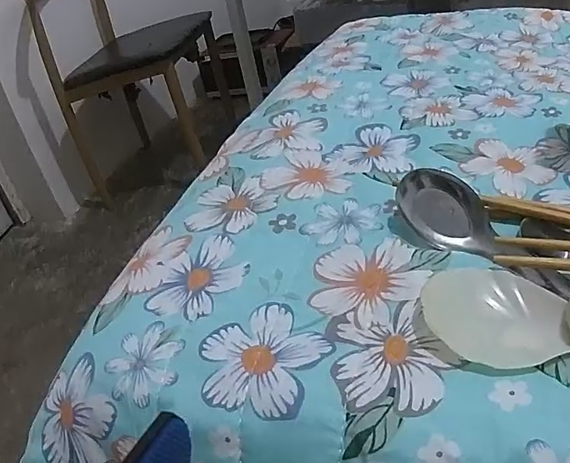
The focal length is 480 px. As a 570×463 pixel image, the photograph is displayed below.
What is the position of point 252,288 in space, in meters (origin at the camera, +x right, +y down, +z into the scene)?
(-0.019, 0.032, 0.273)

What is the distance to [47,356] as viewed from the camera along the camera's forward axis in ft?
3.164

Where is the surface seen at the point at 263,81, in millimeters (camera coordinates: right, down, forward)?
(-94, -546, 1702)

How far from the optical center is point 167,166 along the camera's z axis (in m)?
1.470

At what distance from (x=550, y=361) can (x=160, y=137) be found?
1.629 metres

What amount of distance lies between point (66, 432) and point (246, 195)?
199 mm

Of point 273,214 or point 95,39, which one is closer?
point 273,214

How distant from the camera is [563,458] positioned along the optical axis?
0.498 feet

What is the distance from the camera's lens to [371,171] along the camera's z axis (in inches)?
13.47

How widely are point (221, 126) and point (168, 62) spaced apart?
556 mm

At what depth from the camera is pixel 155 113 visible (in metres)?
1.656

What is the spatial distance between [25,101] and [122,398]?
1.231 metres

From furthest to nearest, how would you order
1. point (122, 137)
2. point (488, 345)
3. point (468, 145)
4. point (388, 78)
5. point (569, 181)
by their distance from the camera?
point (122, 137) > point (388, 78) > point (468, 145) > point (569, 181) > point (488, 345)

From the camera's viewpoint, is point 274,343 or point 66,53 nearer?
point 274,343

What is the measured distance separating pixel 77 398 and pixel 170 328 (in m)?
0.071

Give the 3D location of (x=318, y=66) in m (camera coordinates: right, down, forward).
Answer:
(0.032, -0.185, 0.518)

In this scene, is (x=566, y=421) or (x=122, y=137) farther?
(x=122, y=137)

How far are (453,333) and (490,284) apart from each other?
41 millimetres

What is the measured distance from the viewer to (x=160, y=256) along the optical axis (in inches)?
12.45

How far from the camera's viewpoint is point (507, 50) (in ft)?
1.587

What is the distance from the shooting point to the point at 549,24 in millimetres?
506

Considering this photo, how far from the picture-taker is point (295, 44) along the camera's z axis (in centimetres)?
121.0

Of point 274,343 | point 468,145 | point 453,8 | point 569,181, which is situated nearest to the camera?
point 274,343
